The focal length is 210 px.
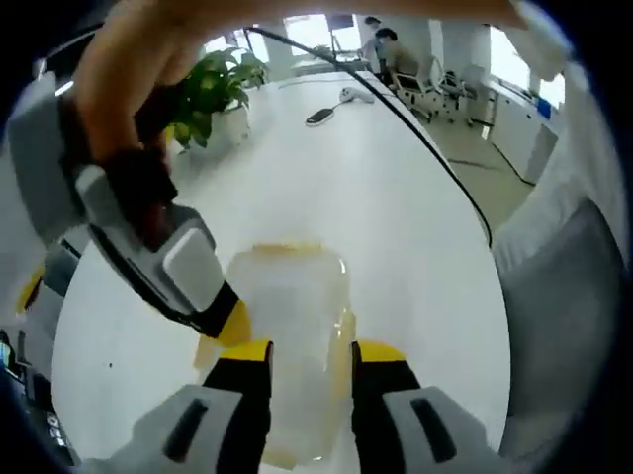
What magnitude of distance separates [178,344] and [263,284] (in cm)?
14.8

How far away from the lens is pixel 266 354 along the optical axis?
76 millimetres

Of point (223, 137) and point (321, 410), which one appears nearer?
point (321, 410)

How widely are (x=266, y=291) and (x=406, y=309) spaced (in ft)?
0.53

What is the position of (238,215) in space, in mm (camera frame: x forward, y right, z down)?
(329, -123, -49)

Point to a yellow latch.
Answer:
[213,348]

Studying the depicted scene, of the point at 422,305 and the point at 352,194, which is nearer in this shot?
the point at 422,305

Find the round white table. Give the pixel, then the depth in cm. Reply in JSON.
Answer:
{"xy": [397, 228], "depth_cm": 26.0}

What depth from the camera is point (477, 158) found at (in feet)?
5.01

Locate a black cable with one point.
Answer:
[433, 151]

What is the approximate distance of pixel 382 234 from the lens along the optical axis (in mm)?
259

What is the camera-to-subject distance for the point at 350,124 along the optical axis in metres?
0.47

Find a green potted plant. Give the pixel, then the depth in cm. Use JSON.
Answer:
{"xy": [213, 88], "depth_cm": 33.3}

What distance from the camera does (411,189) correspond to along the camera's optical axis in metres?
0.30

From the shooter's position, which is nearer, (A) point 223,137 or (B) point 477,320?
(B) point 477,320

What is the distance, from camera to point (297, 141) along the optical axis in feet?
1.49

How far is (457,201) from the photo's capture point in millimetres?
268

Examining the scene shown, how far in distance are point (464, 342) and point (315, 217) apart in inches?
9.91

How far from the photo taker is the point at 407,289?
210 mm

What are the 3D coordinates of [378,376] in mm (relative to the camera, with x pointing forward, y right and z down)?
(76, 29, 58)

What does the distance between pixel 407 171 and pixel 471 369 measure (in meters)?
0.32
